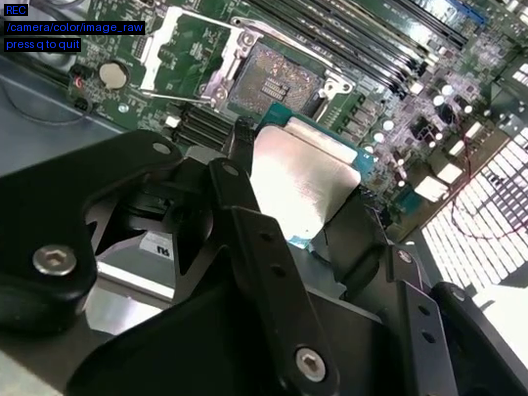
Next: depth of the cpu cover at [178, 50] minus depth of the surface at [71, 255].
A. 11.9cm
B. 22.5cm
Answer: B
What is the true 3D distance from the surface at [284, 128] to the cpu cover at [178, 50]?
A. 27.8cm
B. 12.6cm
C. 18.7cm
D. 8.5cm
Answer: C
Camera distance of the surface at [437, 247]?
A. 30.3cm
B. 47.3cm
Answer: A
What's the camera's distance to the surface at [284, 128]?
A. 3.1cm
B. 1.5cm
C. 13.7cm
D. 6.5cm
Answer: C
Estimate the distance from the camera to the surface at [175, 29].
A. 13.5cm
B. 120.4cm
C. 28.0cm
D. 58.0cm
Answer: C
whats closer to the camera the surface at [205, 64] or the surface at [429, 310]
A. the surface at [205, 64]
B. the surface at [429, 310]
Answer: B
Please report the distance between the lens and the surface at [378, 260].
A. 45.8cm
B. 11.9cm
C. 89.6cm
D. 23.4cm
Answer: B
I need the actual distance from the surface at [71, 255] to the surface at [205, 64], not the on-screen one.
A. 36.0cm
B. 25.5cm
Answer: B
